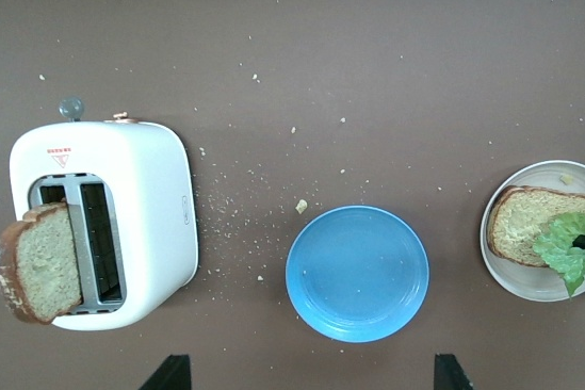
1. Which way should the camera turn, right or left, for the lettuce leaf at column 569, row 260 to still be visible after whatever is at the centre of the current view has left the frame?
right
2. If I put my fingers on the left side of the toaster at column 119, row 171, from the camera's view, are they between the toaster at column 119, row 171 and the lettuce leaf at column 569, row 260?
no
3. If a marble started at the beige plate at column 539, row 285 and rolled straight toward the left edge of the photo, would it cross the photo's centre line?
yes
